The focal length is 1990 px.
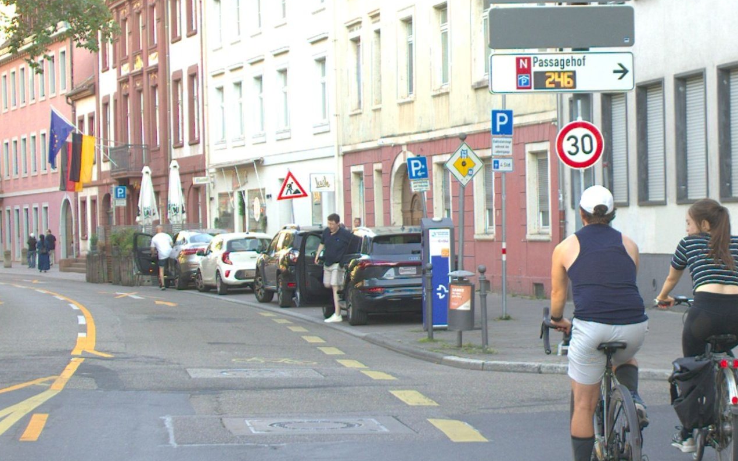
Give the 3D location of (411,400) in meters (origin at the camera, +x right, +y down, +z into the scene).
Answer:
(0.38, 1.48, 17.45)

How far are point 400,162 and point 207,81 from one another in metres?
23.1

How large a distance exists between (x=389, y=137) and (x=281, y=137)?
11248 millimetres

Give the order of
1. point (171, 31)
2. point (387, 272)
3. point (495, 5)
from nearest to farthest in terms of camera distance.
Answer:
point (387, 272), point (495, 5), point (171, 31)

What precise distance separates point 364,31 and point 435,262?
22.6 metres

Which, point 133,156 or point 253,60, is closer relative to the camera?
point 253,60

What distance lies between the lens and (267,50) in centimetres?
6378

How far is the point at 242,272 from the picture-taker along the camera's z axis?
1882 inches

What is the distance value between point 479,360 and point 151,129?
57079 mm

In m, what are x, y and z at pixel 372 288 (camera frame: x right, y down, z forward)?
(0.05, 0.95, 32.94)

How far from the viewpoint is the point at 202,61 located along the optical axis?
72.6 meters

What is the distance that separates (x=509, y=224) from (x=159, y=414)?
26913 millimetres

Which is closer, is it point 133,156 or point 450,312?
point 450,312

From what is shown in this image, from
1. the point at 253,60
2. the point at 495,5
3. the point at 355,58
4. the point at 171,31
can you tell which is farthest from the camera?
the point at 171,31

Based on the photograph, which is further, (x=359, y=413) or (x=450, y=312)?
(x=450, y=312)

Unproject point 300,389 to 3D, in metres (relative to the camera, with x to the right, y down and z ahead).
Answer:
(-0.65, 1.51, 18.96)

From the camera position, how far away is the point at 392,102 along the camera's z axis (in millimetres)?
51457

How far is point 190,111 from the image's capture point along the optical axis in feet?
244

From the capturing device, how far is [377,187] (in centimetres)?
5388

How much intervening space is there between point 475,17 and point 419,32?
15.1 ft

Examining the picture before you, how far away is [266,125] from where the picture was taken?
64.0 meters

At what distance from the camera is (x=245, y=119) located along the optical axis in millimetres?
66721

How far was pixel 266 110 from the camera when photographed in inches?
2528
